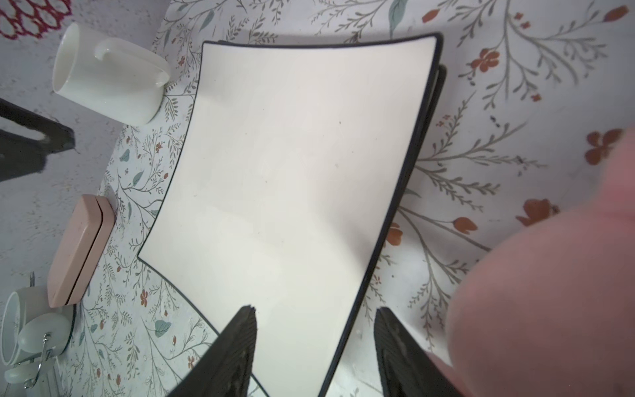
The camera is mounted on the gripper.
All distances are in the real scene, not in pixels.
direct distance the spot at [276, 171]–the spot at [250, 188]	3 cm.
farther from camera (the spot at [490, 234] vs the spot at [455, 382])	The spot at [490, 234].
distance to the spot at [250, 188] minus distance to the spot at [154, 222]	-5 cm.
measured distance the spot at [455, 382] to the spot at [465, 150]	11 cm.
